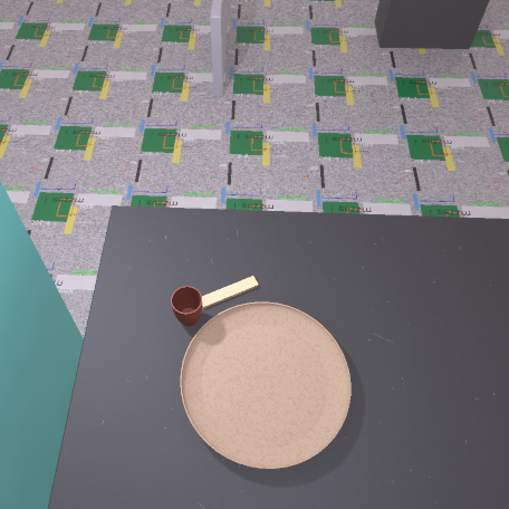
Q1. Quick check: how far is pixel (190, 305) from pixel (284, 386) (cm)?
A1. 20 cm

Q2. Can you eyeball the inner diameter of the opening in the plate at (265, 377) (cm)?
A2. 26 cm

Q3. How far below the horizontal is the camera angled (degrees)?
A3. 57°

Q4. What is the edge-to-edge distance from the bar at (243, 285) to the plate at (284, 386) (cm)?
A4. 3 cm

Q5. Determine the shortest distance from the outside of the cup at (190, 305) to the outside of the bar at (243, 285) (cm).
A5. 1 cm

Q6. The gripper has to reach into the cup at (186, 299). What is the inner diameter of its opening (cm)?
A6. 5 cm

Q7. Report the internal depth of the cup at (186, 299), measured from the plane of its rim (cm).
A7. 6 cm

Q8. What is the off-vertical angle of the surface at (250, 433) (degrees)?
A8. 90°

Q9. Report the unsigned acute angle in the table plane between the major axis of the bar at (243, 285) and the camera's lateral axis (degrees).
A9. 26°

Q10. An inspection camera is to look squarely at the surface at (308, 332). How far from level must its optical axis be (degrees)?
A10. 67°

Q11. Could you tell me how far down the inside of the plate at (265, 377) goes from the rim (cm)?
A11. 2 cm

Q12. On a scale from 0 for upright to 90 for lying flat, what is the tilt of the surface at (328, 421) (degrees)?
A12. 68°

